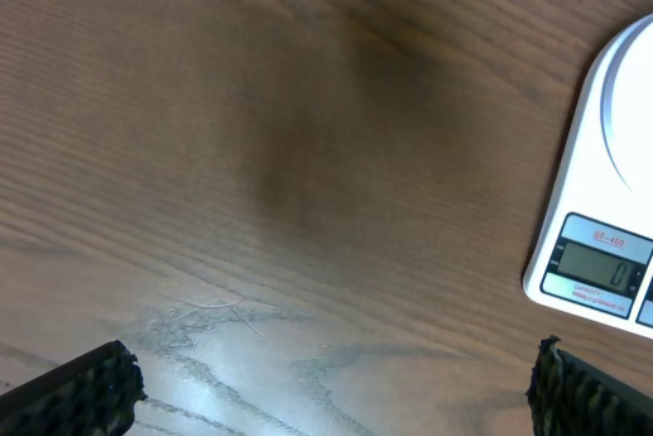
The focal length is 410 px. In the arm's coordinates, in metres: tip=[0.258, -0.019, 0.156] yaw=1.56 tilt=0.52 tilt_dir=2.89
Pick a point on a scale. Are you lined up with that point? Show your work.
Scale: at (633, 266)
Spot straight below the gripper: (300, 293)
Gap right in the picture ≈ 0.215 m
Gap up in the picture ≈ 0.018 m
Picture right, in the arm's axes = (cos(yaw), sin(yaw)) = (cos(1.56), sin(1.56)) = (0.011, 1.000)
Picture up, in the arm's axes = (-sin(yaw), cos(yaw)) = (-1.000, 0.011)
Move = gap right · picture right + gap up · picture up = 0.215 · (0.011, 1.000) + 0.018 · (-1.000, 0.011) = (-0.016, 0.215) m
Goal = tip + move = (0.258, -0.019) + (-0.016, 0.215) = (0.242, 0.196) m
Length of the move = √((-0.016)² + 0.215²) = 0.216 m
Lined up (within 0.02 m)? 0.216 ≥ 0.02, so no
